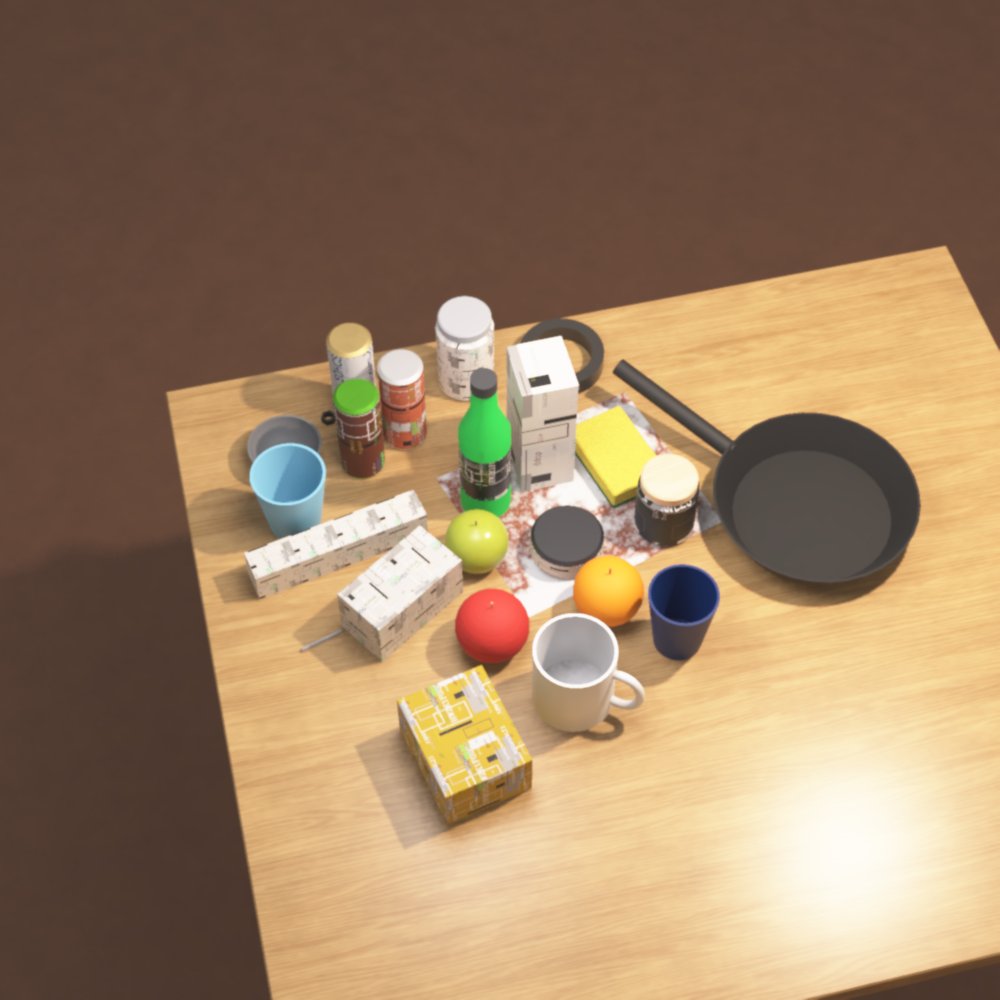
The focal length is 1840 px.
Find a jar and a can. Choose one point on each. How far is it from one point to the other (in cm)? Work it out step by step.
Jar: at (666, 500), depth ≈ 206.7 cm
Can: at (565, 540), depth ≈ 210.8 cm
Gap across the image ≈ 12.1 cm
Depth gap = 210.8 - 206.7 = 4.1 cm
Straight-line distance = √(gap across the image² + depth gap²) = √(12.1² + 4.1²) = 12.8 cm
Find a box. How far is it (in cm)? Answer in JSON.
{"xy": [541, 412], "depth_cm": 206.9}
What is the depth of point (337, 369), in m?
2.17
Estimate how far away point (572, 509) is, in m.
2.13
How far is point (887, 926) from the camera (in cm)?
188.1
